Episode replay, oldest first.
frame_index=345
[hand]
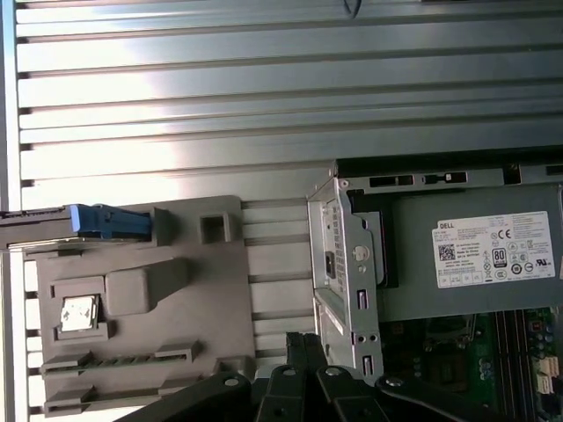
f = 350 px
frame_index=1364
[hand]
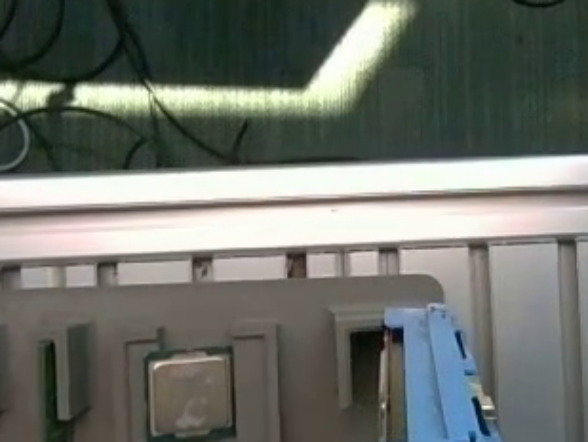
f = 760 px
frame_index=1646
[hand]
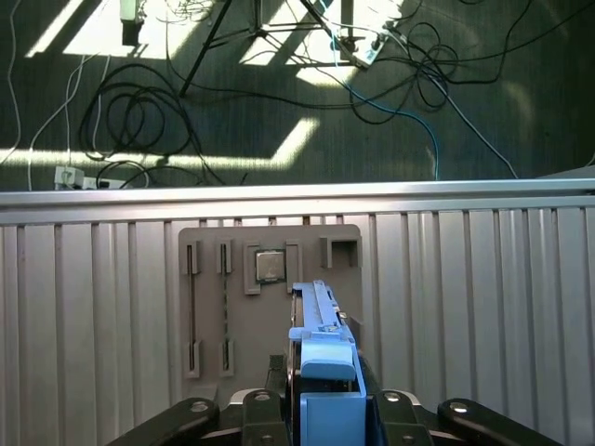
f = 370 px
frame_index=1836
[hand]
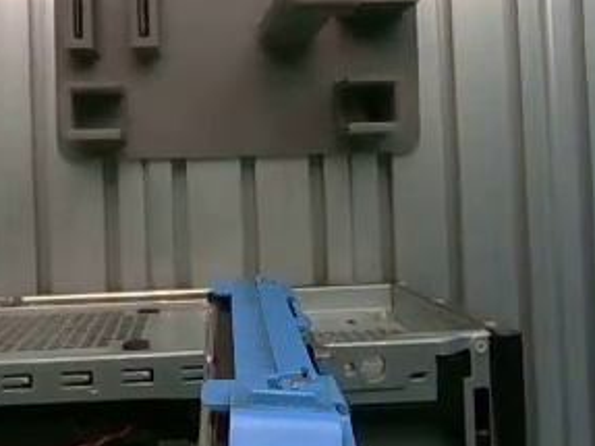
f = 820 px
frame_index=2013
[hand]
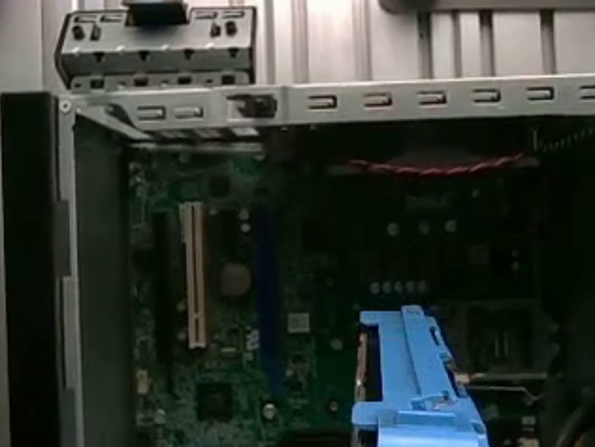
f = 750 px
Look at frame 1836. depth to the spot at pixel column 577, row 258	501 mm
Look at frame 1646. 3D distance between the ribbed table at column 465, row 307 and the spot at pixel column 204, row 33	1237 mm
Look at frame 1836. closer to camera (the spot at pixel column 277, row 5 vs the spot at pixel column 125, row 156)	the spot at pixel column 277, row 5
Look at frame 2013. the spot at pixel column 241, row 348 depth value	456 mm
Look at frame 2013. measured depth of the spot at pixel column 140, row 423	459 mm
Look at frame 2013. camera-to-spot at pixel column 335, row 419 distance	453 mm
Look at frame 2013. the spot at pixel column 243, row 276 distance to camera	450 mm
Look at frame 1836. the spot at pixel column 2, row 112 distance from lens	457 mm
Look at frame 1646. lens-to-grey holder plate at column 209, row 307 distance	408 mm
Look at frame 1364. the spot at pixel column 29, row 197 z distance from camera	334 mm
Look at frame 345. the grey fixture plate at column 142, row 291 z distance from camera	226 mm
